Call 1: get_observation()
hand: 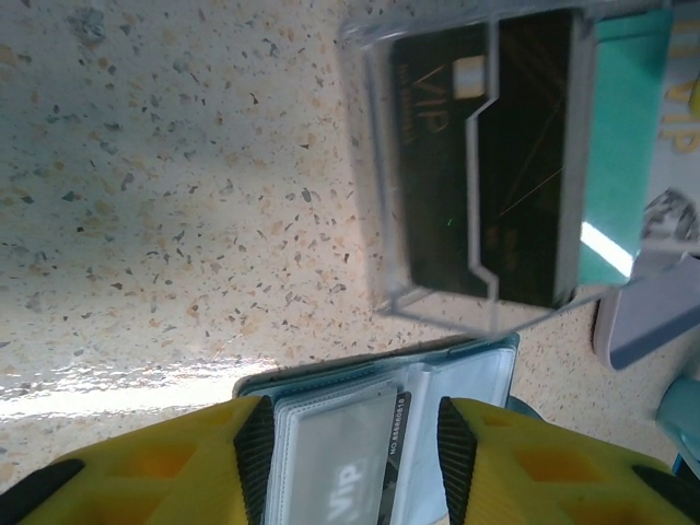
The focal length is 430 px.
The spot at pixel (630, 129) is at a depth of 14 cm.
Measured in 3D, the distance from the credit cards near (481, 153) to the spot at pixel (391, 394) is 10 cm.
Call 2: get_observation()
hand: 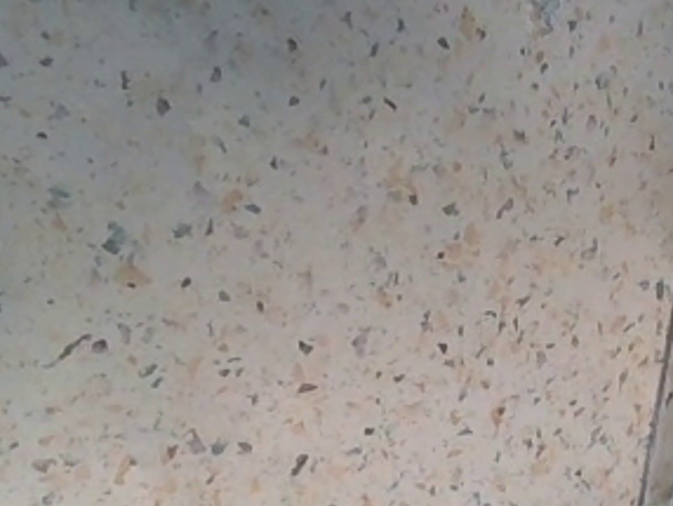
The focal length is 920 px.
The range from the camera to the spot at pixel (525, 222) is 18 cm.
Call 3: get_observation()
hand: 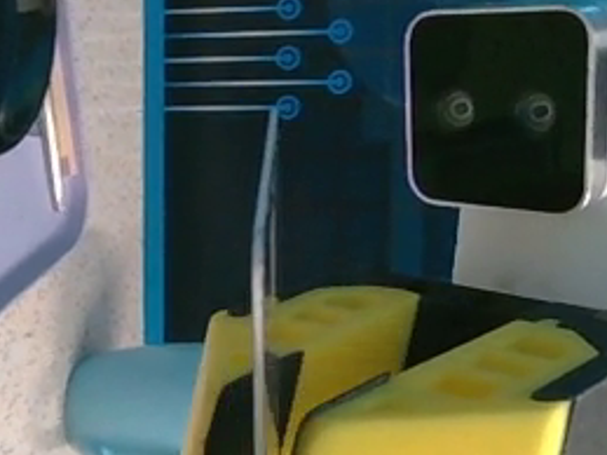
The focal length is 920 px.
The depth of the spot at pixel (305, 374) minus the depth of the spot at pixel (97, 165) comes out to -41 cm.
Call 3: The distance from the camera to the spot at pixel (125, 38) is 60 cm.
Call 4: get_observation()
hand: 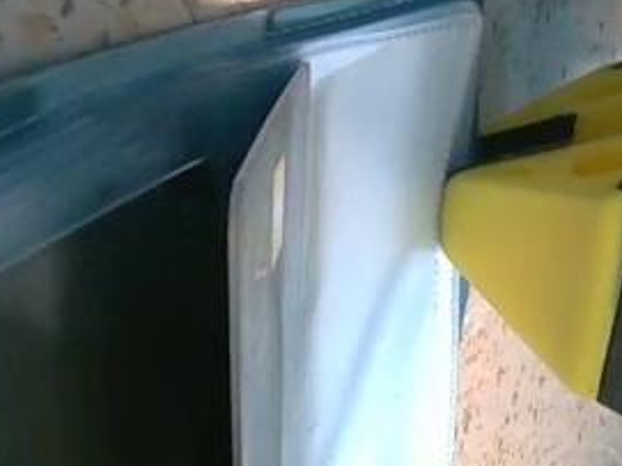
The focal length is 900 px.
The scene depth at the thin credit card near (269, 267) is 11 cm.
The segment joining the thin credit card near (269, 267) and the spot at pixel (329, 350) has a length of 3 cm.
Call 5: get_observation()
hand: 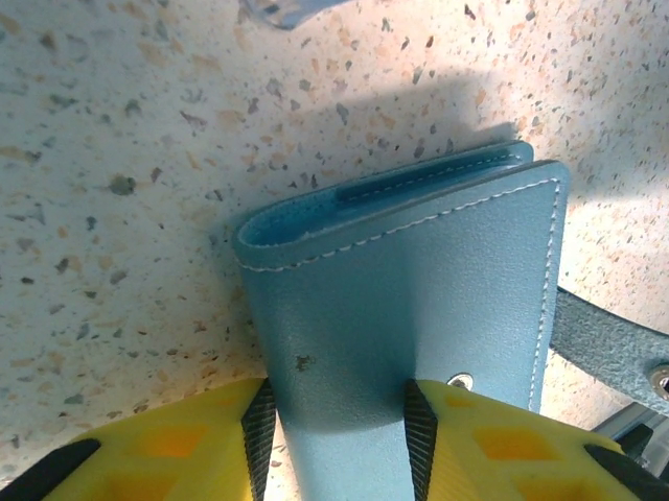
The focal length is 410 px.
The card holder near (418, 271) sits 8 cm from the camera.
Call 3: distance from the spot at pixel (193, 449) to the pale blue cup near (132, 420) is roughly 37 cm
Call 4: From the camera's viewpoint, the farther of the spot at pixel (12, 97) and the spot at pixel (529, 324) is the spot at pixel (529, 324).
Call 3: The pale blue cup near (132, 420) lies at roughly 50 cm from the camera.
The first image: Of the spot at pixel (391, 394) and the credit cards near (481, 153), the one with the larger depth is the spot at pixel (391, 394).
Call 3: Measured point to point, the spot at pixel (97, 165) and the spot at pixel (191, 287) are 18 cm apart.
